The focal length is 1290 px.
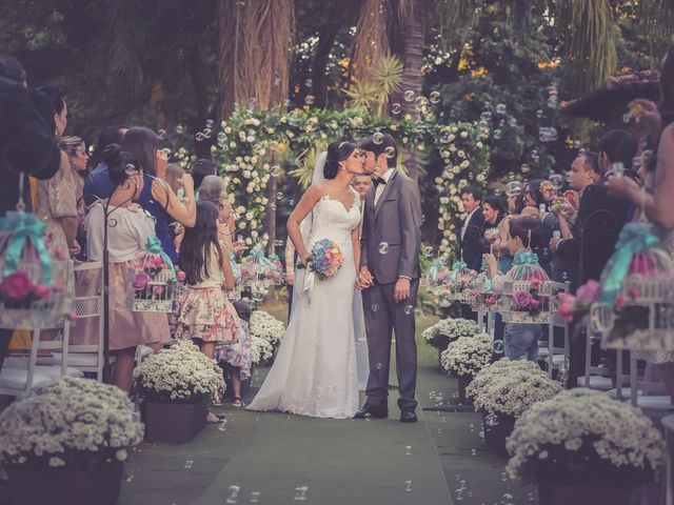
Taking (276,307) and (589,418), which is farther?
(276,307)

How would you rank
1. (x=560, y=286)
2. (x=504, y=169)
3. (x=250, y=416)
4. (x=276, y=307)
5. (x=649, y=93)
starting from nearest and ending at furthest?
(x=560, y=286) → (x=250, y=416) → (x=649, y=93) → (x=276, y=307) → (x=504, y=169)

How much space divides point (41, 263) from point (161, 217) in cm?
361

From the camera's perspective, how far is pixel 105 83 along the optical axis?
24891mm

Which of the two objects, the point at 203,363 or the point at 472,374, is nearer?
the point at 203,363

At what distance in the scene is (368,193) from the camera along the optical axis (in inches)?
410

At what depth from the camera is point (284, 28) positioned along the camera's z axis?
798 inches

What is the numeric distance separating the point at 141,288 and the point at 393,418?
3.24 m

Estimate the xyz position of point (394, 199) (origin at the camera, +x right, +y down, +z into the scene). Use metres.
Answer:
(0.45, -0.42, 10.21)

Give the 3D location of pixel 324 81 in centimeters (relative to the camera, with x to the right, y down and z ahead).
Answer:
(-28, -394, 2970)

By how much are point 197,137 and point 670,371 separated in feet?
24.4

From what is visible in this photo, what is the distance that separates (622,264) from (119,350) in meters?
4.15

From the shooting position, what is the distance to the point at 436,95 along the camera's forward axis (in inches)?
549

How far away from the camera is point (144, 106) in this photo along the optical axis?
27000 mm

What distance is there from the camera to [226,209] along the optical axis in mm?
11430

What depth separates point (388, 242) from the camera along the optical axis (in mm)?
10156

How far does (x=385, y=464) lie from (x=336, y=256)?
2.93 m

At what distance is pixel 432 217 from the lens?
30.8 meters

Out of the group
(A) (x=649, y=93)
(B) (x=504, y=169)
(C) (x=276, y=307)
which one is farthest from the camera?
(B) (x=504, y=169)

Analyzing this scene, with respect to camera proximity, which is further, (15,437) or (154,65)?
(154,65)

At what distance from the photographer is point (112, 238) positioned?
8219 millimetres

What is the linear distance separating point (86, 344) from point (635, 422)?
366 centimetres

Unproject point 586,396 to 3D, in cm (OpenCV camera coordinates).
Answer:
(113, 65, 583)
